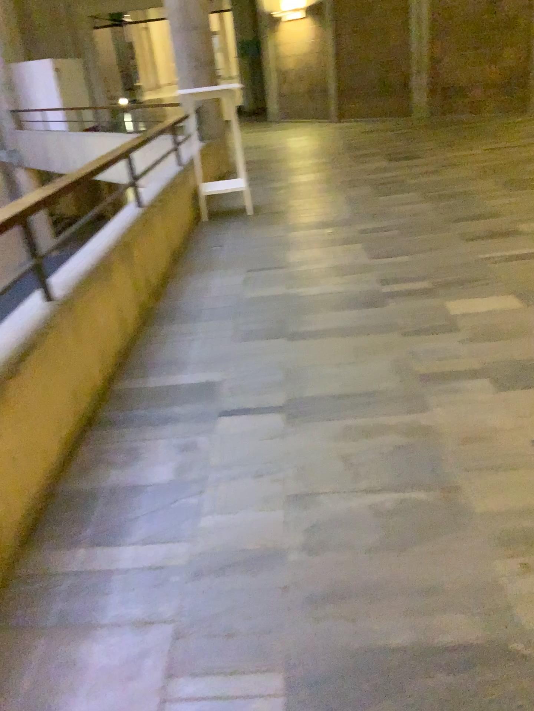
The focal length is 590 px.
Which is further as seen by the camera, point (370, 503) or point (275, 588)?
point (370, 503)

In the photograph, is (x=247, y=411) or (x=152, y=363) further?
(x=152, y=363)

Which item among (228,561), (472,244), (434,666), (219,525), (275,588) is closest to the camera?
(434,666)

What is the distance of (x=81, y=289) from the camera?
110 inches

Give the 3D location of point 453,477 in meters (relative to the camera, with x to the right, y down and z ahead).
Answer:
(0.66, 0.46, 2.07)

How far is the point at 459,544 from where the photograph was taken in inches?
70.6

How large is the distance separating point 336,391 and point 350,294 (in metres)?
1.18

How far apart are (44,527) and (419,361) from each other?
179 cm

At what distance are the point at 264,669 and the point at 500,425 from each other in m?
1.31

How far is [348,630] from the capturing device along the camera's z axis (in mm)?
1578

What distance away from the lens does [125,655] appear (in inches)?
62.4

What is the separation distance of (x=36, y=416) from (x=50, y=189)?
983mm

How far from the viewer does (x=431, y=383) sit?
2646mm

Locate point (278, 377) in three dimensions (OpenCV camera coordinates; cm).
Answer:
(6, 14, 286)

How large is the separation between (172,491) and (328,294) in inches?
76.4

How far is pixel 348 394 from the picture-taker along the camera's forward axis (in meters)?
2.65

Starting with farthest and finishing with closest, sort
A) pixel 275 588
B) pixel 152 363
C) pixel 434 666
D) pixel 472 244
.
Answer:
pixel 472 244
pixel 152 363
pixel 275 588
pixel 434 666

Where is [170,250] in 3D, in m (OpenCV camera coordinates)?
(-0.73, -0.75, 4.52)

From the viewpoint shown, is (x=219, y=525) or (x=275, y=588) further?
(x=219, y=525)

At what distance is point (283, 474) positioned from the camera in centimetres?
220

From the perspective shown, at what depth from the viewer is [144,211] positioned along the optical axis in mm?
4074

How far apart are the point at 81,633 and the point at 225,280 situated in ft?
9.40

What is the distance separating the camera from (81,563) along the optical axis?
1.90 meters
